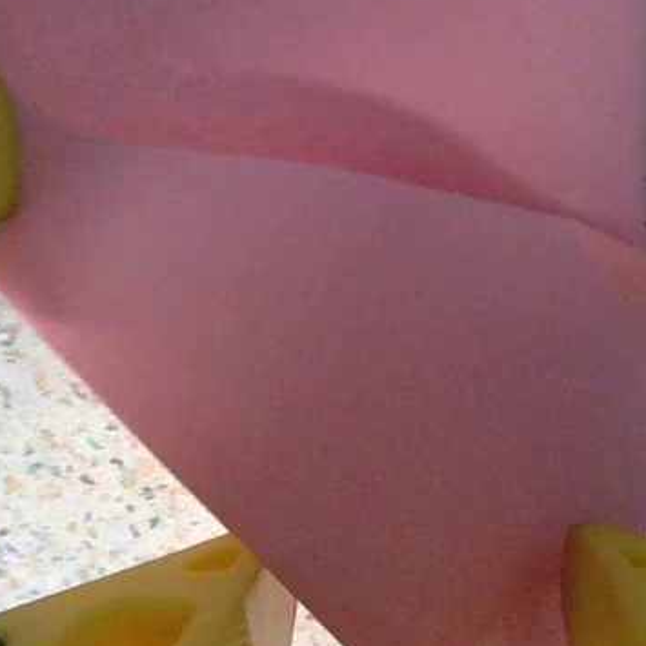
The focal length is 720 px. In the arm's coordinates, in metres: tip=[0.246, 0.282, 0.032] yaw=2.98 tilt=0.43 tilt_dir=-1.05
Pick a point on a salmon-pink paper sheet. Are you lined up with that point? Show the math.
Salmon-pink paper sheet: at (332, 95)
Spot straight below the gripper: (434, 552)
Error right in the image: about -0.013 m
Error up in the image: about 0.062 m
Image right, in the arm's axes = (cos(yaw), sin(yaw)) = (cos(2.98), sin(2.98)) = (-0.987, 0.161)
Image up, in the arm's axes = (-sin(yaw), cos(yaw)) = (-0.161, -0.987)
Move = error right * image right + error up * image up = -0.013 * (-0.987, 0.161) + 0.062 * (-0.161, -0.987) = (0.003, -0.063) m
Goal = tip + move = (0.246, 0.282) + (0.003, -0.063) = (0.249, 0.219) m
Length of the move = sqrt(0.003^2 + (-0.063)^2) = 0.063 m
Lined up (within 0.02 m)? 0.063 >= 0.02, so no
